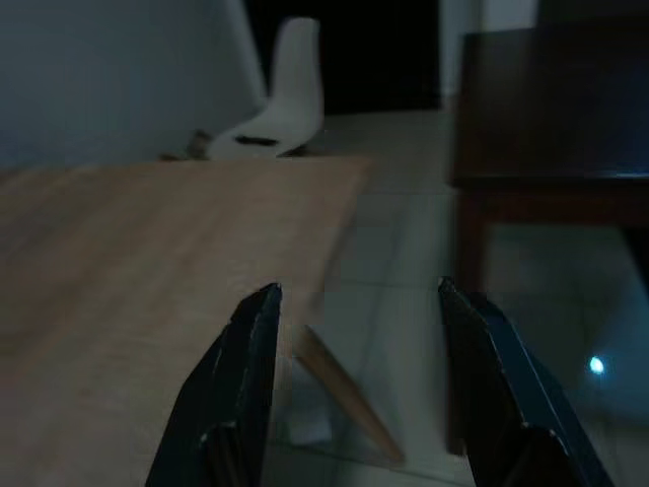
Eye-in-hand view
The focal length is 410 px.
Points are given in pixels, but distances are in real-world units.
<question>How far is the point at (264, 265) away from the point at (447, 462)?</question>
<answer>68.1 centimeters.</answer>
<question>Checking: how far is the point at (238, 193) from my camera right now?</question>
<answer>43.2 centimeters.</answer>
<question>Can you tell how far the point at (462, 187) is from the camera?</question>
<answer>42.7 centimeters.</answer>
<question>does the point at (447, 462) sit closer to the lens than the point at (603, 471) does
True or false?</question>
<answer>False.</answer>
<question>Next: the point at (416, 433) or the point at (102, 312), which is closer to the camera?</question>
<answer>The point at (102, 312).</answer>
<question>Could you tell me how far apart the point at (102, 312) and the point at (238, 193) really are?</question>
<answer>17.5 centimeters.</answer>
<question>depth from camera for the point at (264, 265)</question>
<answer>32.5 centimeters.</answer>
